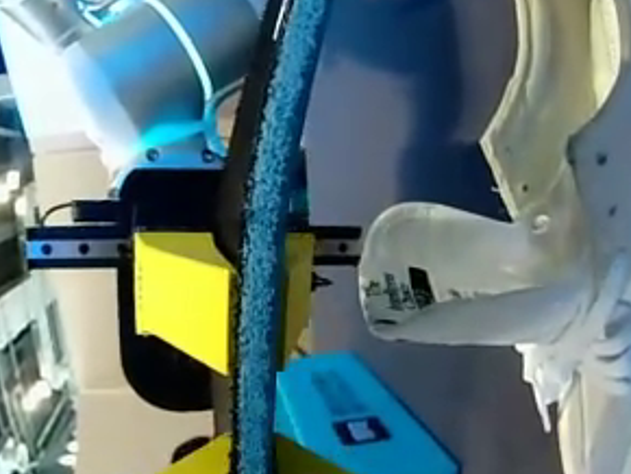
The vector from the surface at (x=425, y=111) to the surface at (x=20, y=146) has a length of 683.2 cm.
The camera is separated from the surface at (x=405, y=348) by 53.5 cm.
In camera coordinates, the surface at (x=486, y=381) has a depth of 36.5 cm.
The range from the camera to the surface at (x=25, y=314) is 578.6 cm.
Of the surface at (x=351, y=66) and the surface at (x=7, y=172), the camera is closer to the surface at (x=351, y=66).
